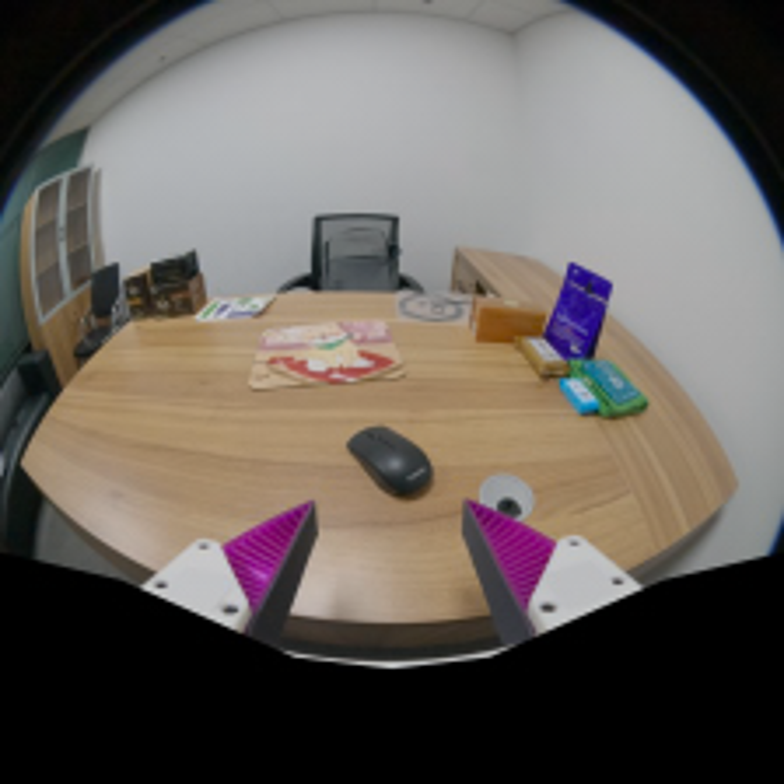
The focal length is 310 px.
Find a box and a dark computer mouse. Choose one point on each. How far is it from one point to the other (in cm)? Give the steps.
Box: at (495, 320), depth ≈ 57.9 cm
Dark computer mouse: at (397, 467), depth ≈ 31.8 cm
Gap across the image ≈ 29.9 cm
Depth gap = 57.9 - 31.8 = 26.1 cm
Straight-line distance = √(gap across the image² + depth gap²) = √(29.9² + 26.1²) = 39.7 cm
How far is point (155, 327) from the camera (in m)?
0.622
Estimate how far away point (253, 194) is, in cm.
145.6
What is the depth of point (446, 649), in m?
0.621
